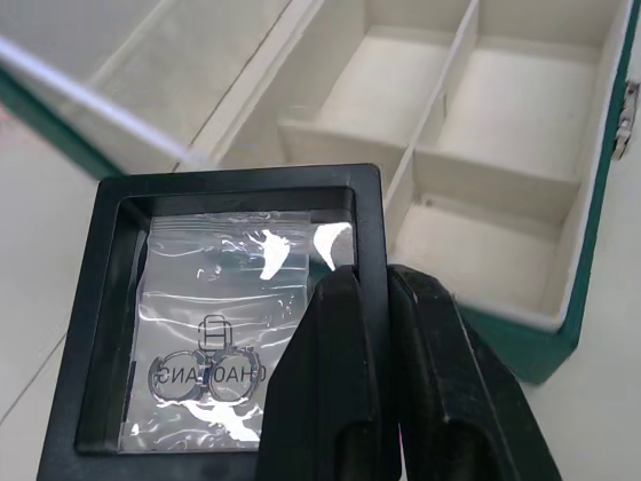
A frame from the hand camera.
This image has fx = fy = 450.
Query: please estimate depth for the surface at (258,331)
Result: approximately 0.102 m
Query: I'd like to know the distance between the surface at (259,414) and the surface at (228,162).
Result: approximately 0.156 m
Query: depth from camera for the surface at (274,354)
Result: approximately 0.099 m
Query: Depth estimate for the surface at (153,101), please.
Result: approximately 0.218 m
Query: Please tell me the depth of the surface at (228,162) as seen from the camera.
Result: approximately 0.226 m
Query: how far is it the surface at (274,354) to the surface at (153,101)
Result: approximately 0.165 m
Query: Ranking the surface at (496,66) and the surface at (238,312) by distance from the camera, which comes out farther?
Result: the surface at (496,66)
